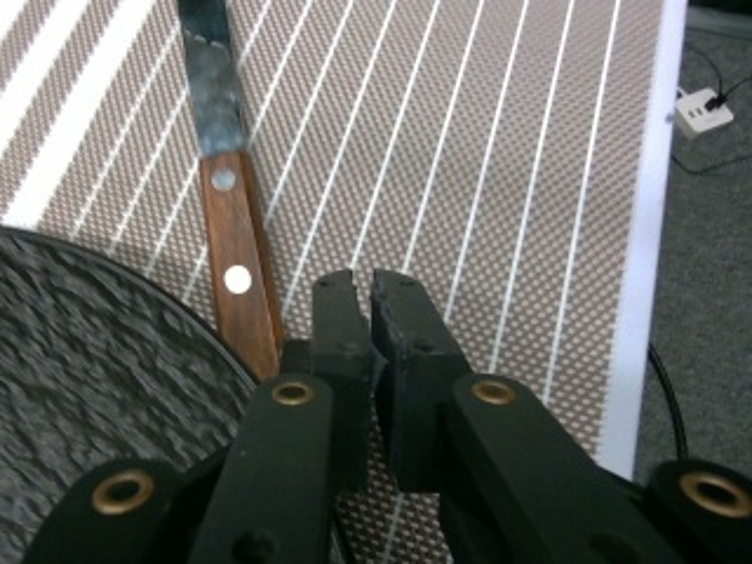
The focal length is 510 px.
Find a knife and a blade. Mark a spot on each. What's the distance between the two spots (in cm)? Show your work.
Knife: pixel (247, 320), depth ≈ 12.0 cm
Blade: pixel (210, 62), depth ≈ 14.9 cm
Gap in the image plane ≈ 7.5 cm
Depth gap = 14.9 − 12.0 = 2.9 cm
Straight-line distance = √(gap in the image plane² + depth gap²) = √(7.5² + 2.9²) = 8.0 cm
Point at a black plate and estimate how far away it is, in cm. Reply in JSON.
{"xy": [19, 365], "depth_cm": 11.1}
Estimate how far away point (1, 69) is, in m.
0.163
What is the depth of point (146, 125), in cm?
14.9
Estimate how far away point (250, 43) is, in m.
0.155
